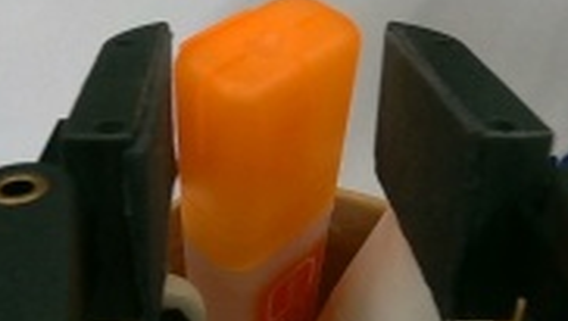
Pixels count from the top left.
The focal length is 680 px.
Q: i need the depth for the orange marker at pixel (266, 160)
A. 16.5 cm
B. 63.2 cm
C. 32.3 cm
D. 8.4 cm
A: D.
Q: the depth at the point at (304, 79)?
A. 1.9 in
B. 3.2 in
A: B.
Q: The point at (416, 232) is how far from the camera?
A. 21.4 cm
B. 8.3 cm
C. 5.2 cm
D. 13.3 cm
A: B.
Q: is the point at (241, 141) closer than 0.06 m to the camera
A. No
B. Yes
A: A.
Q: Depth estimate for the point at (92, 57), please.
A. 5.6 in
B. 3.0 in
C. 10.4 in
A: C.
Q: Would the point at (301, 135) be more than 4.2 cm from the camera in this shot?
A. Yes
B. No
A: A.
